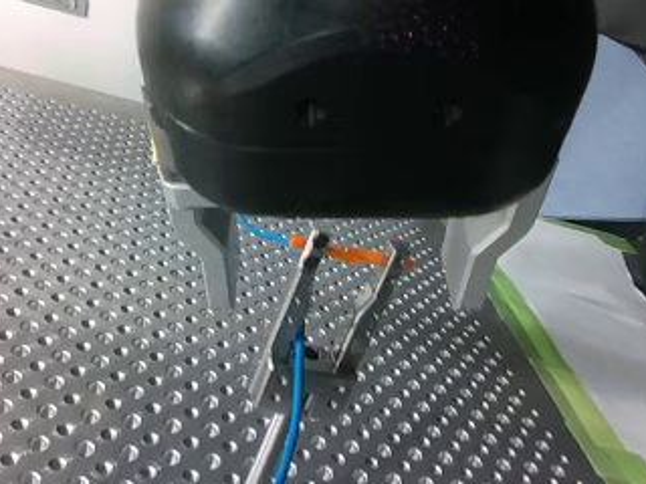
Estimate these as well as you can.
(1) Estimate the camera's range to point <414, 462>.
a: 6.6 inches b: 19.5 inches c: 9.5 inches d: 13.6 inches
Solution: d
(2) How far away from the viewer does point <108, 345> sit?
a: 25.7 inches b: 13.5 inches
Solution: b
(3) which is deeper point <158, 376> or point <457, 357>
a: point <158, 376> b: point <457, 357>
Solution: b
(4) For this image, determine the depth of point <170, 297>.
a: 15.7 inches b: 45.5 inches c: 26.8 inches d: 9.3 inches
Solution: a
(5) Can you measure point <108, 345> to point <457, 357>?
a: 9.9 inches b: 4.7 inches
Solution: a
